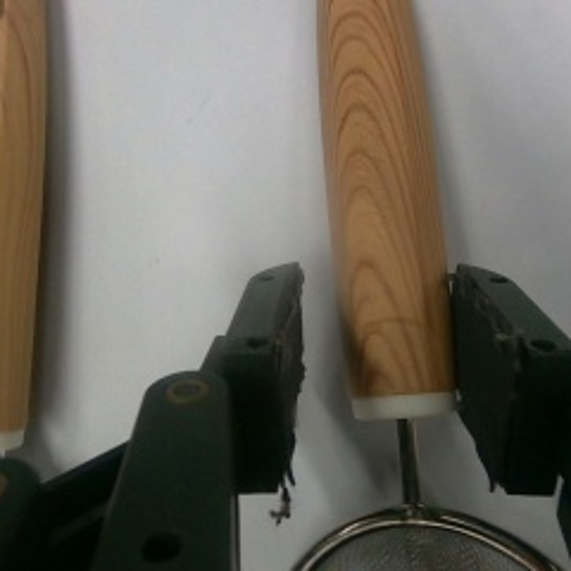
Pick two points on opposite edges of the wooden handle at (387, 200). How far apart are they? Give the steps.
True span ~ 2.5 cm
Edges: (330, 207), (439, 195)
Span in pixels = sqrt((439 - 330)**2 + (207 - 195)**2) = 110 px
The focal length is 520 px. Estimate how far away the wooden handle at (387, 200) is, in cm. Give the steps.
Depth = focal length * true span / span in pixels = 520 * 2.5 / 110 = 11.8 cm
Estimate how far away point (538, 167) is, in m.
0.126
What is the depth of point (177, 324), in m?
0.127
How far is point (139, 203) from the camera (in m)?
0.130
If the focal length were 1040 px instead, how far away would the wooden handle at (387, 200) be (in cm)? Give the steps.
Depth = focal length * true span / span in pixels = 1040 * 2.5 / 110 = 23.6 cm
